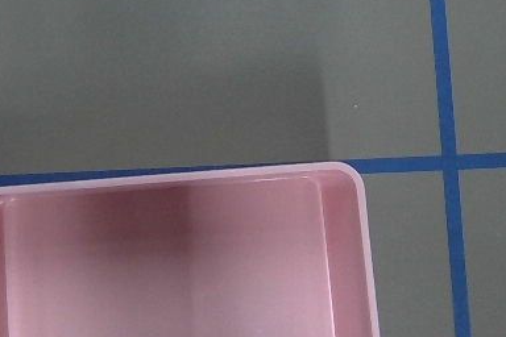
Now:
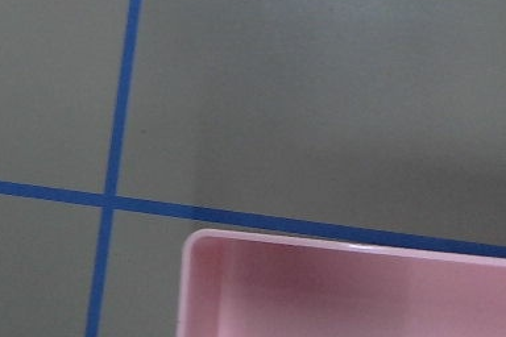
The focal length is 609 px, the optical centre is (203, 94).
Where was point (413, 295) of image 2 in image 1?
[196, 227]
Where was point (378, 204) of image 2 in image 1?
[153, 142]
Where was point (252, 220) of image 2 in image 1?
[30, 180]
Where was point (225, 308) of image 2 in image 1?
[13, 275]
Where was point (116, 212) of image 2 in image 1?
out of view
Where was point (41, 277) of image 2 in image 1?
out of view
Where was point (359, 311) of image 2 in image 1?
[146, 252]
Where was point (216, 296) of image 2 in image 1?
out of view
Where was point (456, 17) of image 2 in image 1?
out of view
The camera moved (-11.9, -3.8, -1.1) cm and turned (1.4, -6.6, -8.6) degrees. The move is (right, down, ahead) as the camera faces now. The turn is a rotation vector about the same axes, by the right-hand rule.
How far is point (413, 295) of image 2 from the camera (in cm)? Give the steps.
Match in image 1: (196, 227)
Lens distortion: small
Without the rotation = (196, 227) rotated by (-1.4, 6.6, 8.6) degrees = (245, 246)
Disparity in x = 245 - 413 = -168 px
Pixels from centre = 245 - 203 = 42 px
Depth = (focal length * move right - pixels from centre * move ahead) / disparity = (609 * (-11.9) - 42 * (-1.1)) / (-168) = (-7247.1 - (-46.2)) / (-168) = -7200.9 / (-168) = 42.9 cm
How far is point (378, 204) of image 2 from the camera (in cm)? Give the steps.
Match in image 1: (153, 142)
Lens distortion: small
Without the rotation = (153, 142) rotated by (-1.4, 6.6, 8.6) degrees = (215, 154)
Disparity in x = 215 - 378 = -163 px
Pixels from centre = 215 - 203 = 12 px
Depth = (focal length * move right - pixels from centre * move ahead) / disparity = (609 * (-11.9) - 12 * (-1.1)) / (-163) = (-7247.1 - (-13.2)) / (-163) = -7233.9 / (-163) = 44.4 cm
